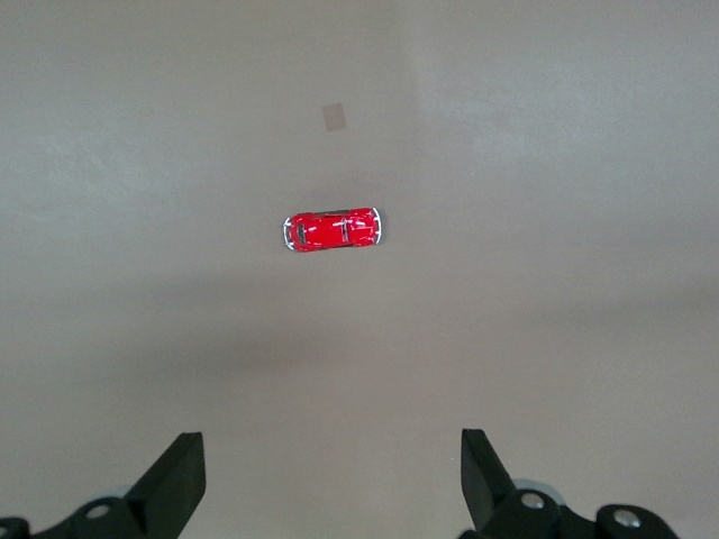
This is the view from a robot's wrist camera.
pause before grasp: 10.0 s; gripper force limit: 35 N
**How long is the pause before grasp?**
10.0 s

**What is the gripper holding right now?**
Nothing

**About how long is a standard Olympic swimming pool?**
50 metres

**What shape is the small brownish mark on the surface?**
Roughly square

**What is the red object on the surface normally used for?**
It is a toy car, normally used for play or display.

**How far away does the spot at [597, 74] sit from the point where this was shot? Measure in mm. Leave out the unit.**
502

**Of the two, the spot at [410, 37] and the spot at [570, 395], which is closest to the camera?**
spot at [410, 37]

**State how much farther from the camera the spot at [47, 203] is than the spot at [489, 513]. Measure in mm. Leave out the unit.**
422

